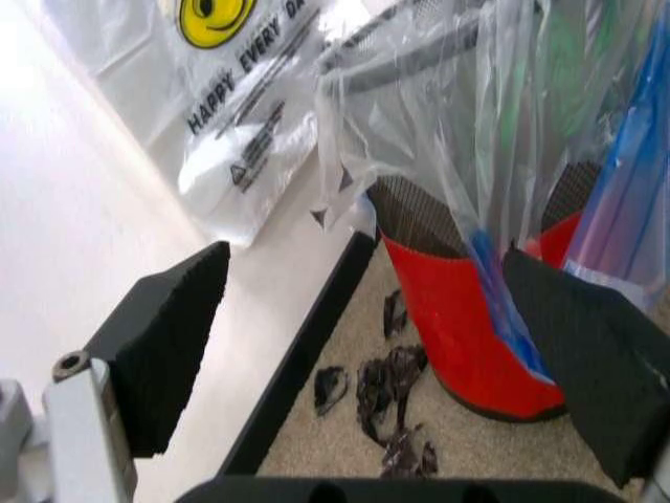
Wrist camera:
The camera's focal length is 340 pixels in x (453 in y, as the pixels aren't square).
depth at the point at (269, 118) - 42.7cm
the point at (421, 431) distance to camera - 38.2cm
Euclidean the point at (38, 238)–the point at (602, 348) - 41.9cm
